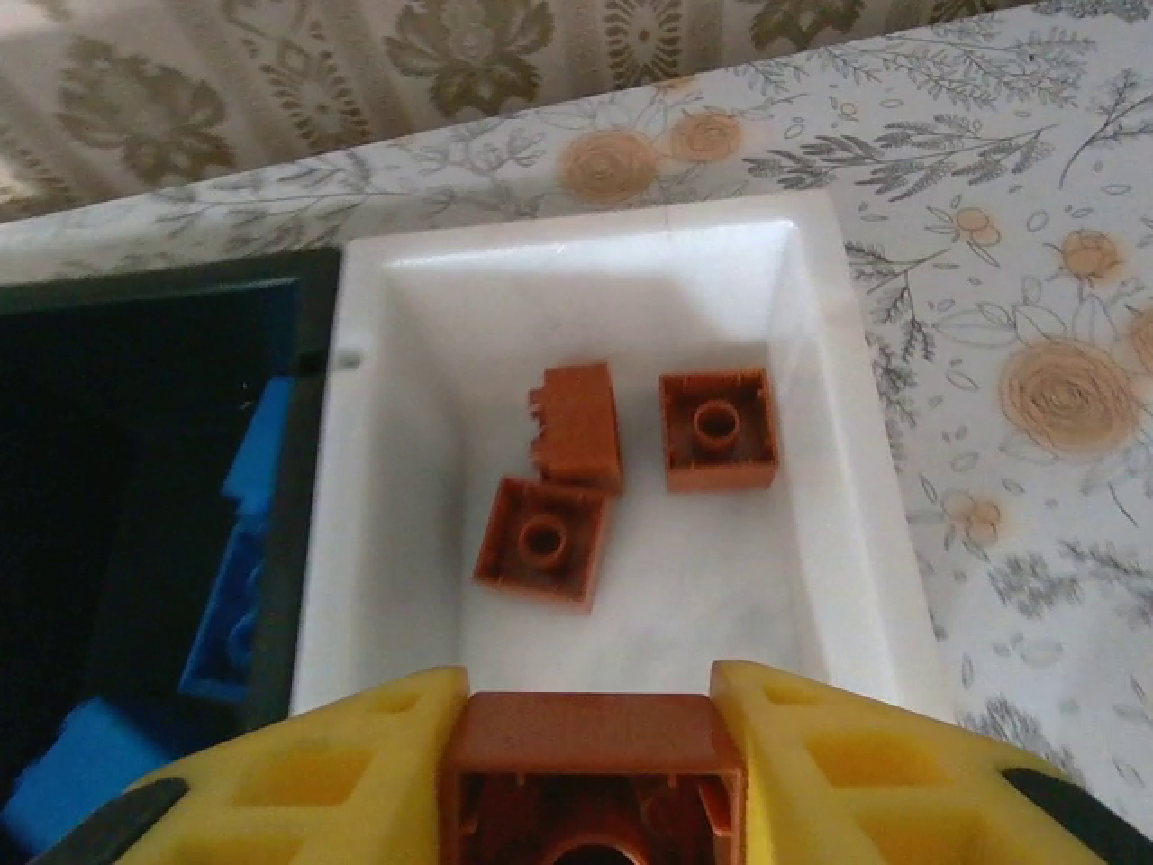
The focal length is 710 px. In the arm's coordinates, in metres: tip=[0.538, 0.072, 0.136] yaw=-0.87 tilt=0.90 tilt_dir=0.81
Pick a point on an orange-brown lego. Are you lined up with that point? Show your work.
Orange-brown lego: pixel (591, 752)
Spot straight below the gripper: (590, 700)
Gap right in the picture ≈ 0.002 m
Gap up in the picture ≈ -0.007 m
Picture right, in the arm's axes = (cos(yaw), sin(yaw)) = (cos(-0.87), sin(-0.87)) = (0.645, -0.764)
Picture up, in the arm's axes = (-sin(yaw), cos(yaw)) = (0.764, 0.645)
Move = gap right × picture right + gap up × picture up = 0.002 × (0.645, -0.764) + (-0.007) × (0.764, 0.645) = (-0.004, -0.006) m
New position = tip + move = (0.538, 0.072) + (-0.004, -0.006) = (0.534, 0.066) m
Length of the move = √((-0.004)² + (-0.006)²) = 0.007 m
Lined up (within 0.02 m)? 0.007 < 0.02, so yes
